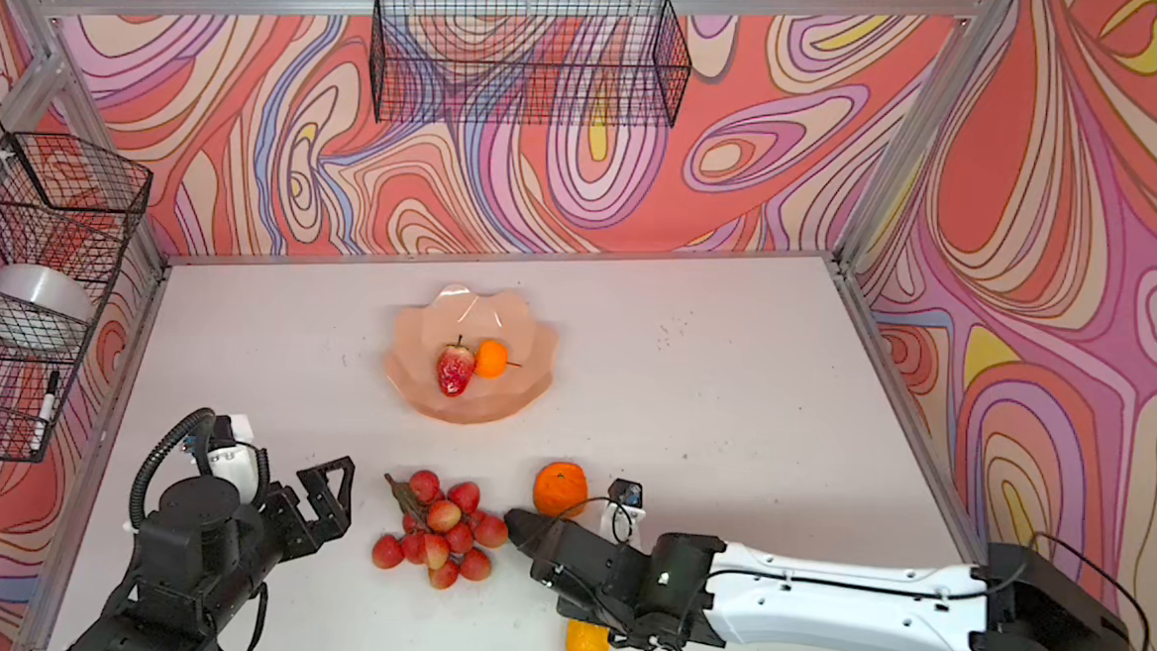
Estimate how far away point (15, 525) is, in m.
0.900
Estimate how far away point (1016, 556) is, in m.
0.454
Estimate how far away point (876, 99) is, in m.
1.069
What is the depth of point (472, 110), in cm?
108.8
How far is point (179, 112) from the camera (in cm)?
106.2
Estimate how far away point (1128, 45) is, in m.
0.744
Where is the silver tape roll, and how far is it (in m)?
(36, 304), 0.716 m
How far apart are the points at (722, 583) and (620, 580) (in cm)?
9.8
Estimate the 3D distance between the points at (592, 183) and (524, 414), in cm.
41.0
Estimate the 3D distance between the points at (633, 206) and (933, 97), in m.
0.443
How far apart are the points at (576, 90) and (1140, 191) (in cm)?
64.6
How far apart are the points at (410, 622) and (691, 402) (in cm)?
50.3
